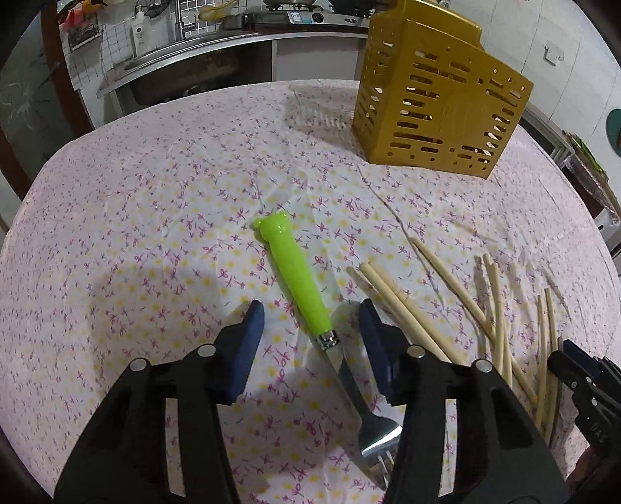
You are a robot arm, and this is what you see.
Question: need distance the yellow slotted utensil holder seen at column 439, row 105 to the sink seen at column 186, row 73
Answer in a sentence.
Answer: The 3D distance between the yellow slotted utensil holder seen at column 439, row 105 and the sink seen at column 186, row 73 comes to 0.826 m.

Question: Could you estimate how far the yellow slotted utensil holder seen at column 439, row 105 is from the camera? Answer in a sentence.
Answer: In camera coordinates, the yellow slotted utensil holder seen at column 439, row 105 has a depth of 0.143 m.

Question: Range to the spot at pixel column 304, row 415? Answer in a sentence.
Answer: Looking through the camera, the spot at pixel column 304, row 415 is about 0.096 m away.

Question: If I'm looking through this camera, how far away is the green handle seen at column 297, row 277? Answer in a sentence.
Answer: The green handle seen at column 297, row 277 appears at a camera distance of 0.126 m.

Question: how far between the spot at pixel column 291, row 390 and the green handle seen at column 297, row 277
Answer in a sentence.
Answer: A string stretched from the spot at pixel column 291, row 390 to the green handle seen at column 297, row 277 would measure 0.059 m.

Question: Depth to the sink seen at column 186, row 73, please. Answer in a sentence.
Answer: The distance between the camera and the sink seen at column 186, row 73 comes out to 0.571 m.

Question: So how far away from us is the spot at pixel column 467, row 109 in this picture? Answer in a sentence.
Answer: In camera coordinates, the spot at pixel column 467, row 109 has a depth of 0.143 m.

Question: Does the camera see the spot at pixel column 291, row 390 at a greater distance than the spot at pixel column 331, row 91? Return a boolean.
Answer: False

